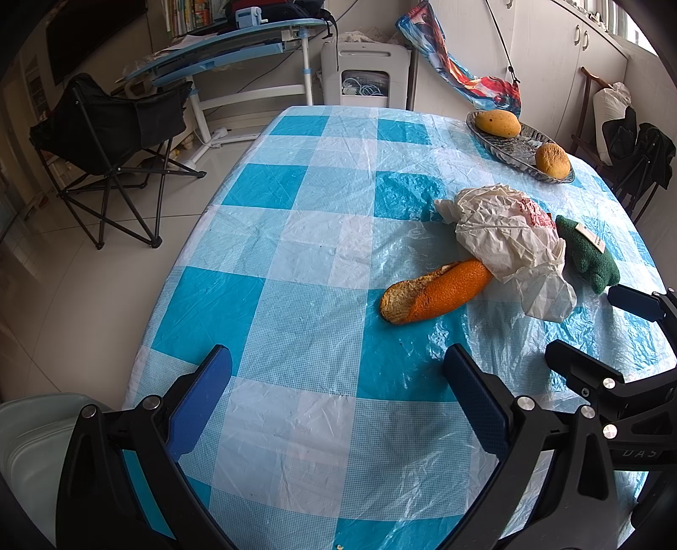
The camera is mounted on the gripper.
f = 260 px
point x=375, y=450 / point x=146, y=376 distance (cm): 11.6
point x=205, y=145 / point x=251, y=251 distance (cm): 132.1
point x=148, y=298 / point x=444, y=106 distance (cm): 129.9
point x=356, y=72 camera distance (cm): 81.3
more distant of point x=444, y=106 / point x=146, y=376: point x=444, y=106
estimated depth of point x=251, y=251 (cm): 14.7
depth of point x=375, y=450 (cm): 8.6
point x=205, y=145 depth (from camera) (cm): 110.6
